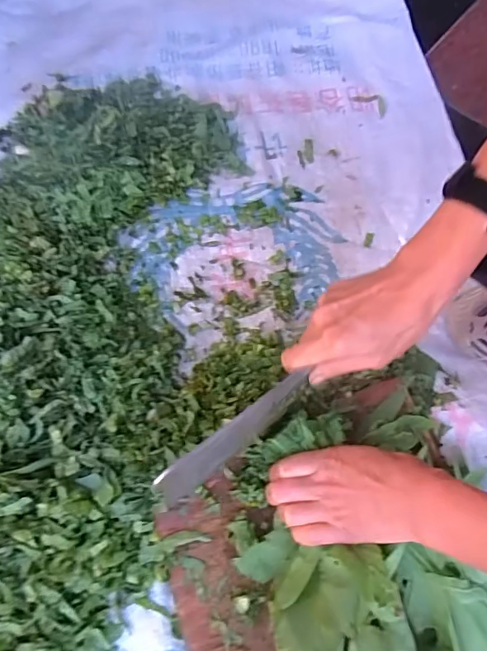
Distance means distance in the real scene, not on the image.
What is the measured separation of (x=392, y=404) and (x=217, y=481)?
17.9 centimetres

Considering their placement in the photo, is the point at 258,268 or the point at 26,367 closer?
the point at 26,367

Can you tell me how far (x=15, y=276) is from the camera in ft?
1.518

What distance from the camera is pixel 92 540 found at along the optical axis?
39.9 centimetres

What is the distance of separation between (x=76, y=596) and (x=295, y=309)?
0.322 meters

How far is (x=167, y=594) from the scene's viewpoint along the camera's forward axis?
1.337 feet

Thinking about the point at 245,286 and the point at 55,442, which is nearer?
the point at 55,442

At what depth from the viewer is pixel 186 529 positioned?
41.6 cm

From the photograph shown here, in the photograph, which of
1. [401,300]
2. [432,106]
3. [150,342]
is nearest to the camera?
[401,300]

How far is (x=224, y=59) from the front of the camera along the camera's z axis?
63.6 cm

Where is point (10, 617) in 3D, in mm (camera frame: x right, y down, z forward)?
(-176, 219, 367)

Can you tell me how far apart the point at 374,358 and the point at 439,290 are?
6.5 cm

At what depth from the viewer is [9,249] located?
473 millimetres

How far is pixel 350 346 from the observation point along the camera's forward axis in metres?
0.337

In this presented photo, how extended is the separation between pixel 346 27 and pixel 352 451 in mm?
599

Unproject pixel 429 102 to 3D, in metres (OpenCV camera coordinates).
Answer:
(0.243, -0.293, 0.610)

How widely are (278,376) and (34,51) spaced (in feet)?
1.848

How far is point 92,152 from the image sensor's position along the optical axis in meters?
0.492

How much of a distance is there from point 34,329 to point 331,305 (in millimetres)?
278

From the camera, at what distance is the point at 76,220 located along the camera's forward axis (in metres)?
0.500

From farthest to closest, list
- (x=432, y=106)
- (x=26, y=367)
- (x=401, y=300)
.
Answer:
(x=432, y=106) > (x=26, y=367) > (x=401, y=300)

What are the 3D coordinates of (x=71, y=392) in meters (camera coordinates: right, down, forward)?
(-0.154, 0.059, 0.426)

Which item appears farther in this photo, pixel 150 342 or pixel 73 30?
pixel 73 30
